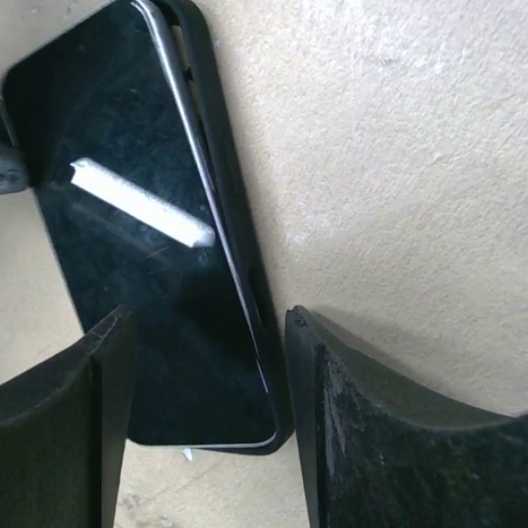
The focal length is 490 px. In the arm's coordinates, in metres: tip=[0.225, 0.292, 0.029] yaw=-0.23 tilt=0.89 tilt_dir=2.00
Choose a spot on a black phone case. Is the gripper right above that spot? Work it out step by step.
Black phone case: at (178, 8)
Going straight down, the gripper lands at: (224, 308)
Offset right in the image ~ -0.017 m
Offset up in the image ~ 0.090 m
Image right, in the arm's axes = (cos(yaw), sin(yaw)) = (cos(-0.23), sin(-0.23)) = (0.974, -0.228)
Image up, in the arm's axes = (-sin(yaw), cos(yaw)) = (0.228, 0.974)
Move = offset right * image right + offset up * image up = -0.017 * (0.974, -0.228) + 0.090 * (0.228, 0.974) = (0.004, 0.092) m
Target = tip + move = (0.225, 0.292) + (0.004, 0.092) = (0.229, 0.384) m
Distance to move = sqrt(0.004**2 + 0.092**2) = 0.092 m
Lined up (within 0.02 m)? 0.092 >= 0.02, so no
